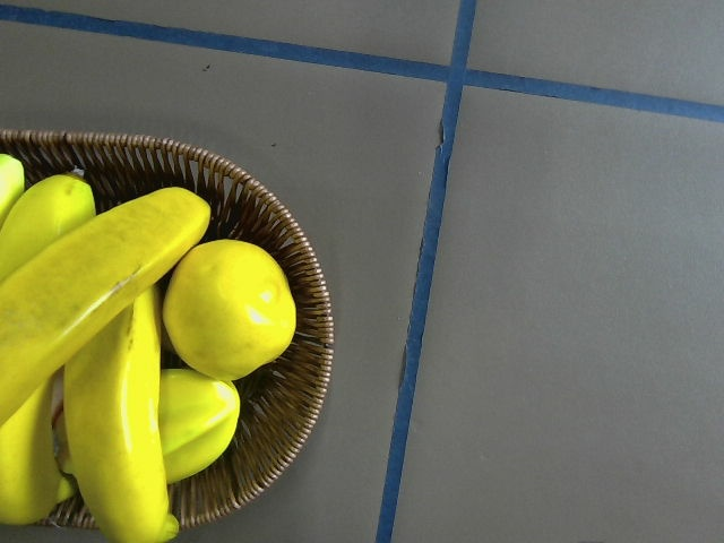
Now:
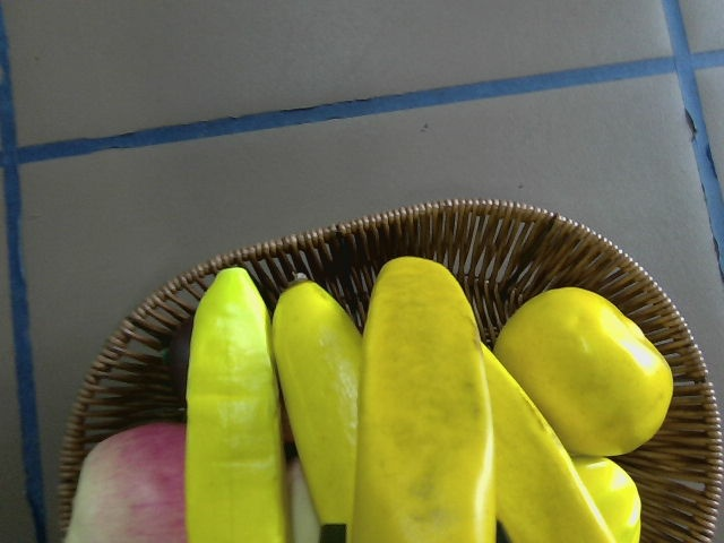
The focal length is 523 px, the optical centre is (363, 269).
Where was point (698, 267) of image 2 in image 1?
[401, 260]
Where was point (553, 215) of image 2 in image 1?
[249, 178]
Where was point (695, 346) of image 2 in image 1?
[329, 318]
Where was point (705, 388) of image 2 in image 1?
[326, 353]
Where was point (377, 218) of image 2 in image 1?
[100, 137]
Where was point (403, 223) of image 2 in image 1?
[122, 147]
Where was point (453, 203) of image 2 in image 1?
[167, 142]
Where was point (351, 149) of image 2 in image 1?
[137, 69]
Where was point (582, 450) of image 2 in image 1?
[192, 366]
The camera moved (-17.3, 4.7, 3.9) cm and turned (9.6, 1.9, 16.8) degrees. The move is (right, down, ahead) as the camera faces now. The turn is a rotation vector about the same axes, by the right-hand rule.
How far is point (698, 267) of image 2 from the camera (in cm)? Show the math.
In image 1: (401, 260)
Lens distortion: small
With the camera's turn undone = (401, 260) rotated by (-9.6, -1.9, -16.8) degrees = (393, 339)
Disparity in x = 393 - 698 = -305 px
Pixels from centre = 393 - 363 = 30 px
Depth = (focal length * move right - pixels from centre * move ahead) / disparity = (523 * (-17.3) - 30 * 3.9) / (-305) = (-9047.9 - 117) / (-305) = -9164.9 / (-305) = 30.0 cm
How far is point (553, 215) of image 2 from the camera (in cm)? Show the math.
In image 1: (249, 178)
Lens distortion: small
With the camera's turn undone = (249, 178) rotated by (-9.6, -1.9, -16.8) degrees = (223, 304)
Disparity in x = 223 - 553 = -330 px
Pixels from centre = 223 - 363 = -140 px
Depth = (focal length * move right - pixels from centre * move ahead) / disparity = (523 * (-17.3) - (-140) * 3.9) / (-330) = (-9047.9 - (-546)) / (-330) = -8501.9 / (-330) = 25.8 cm
